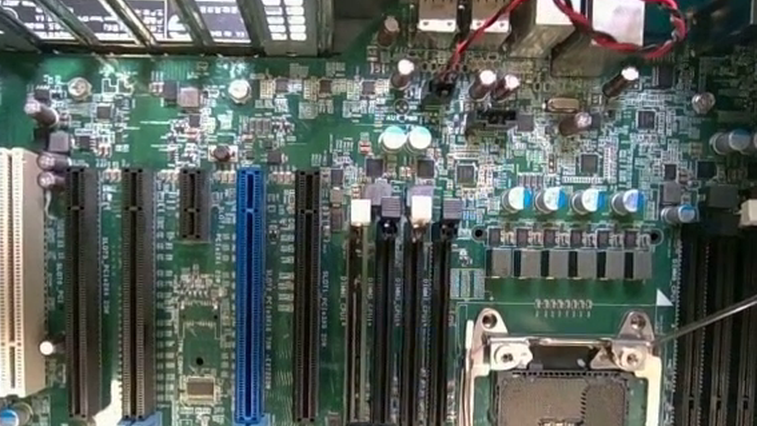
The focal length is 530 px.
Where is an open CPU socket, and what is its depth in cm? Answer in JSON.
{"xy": [565, 417], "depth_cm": 19.5}
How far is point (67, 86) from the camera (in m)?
0.19
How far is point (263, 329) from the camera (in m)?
0.19
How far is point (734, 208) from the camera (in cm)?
18.7
